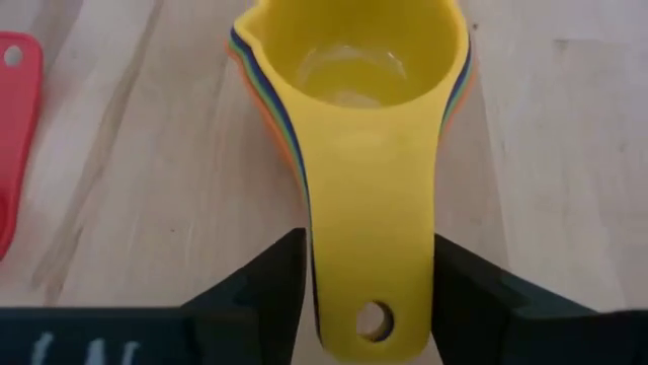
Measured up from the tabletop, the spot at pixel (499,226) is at 0.0 inches.
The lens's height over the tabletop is 5.6 inches.
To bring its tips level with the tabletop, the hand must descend 1.3 inches.
